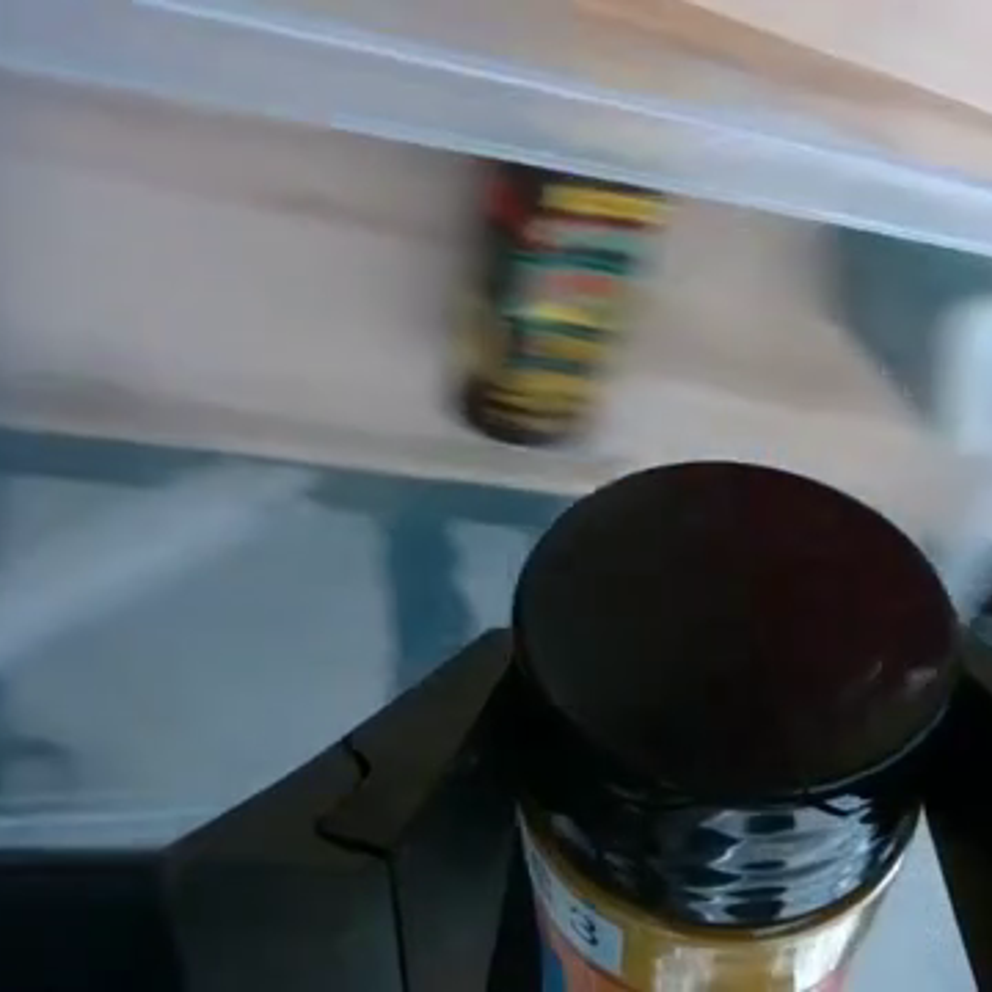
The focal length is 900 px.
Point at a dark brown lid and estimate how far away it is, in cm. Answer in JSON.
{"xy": [737, 632], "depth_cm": 8.3}
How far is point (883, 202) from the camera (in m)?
0.310
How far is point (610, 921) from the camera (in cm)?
8.8
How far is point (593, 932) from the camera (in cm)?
9.1
